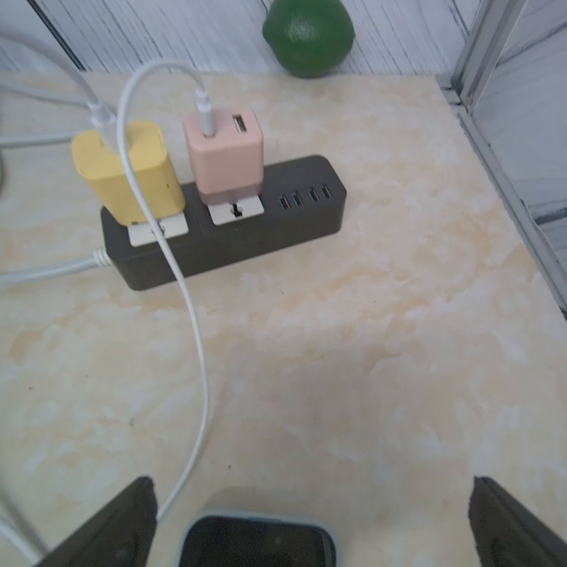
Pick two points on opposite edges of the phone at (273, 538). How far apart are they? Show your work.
Actual size: about 6.8 cm
Opposite edges: (184, 538), (334, 538)
Size in pixels = 334 - 184 = 150 px
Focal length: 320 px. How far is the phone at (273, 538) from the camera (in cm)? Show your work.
Distance = focal length * actual size / size in pixels = 320 * 6.8 / 150 = 14.5 cm
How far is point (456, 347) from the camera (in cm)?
20.9
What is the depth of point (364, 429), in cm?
18.0
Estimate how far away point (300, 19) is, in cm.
26.7
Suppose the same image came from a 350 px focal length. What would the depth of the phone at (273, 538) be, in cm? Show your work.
Distance = focal length * actual size / size in pixels = 350 * 6.8 / 150 = 15.9 cm
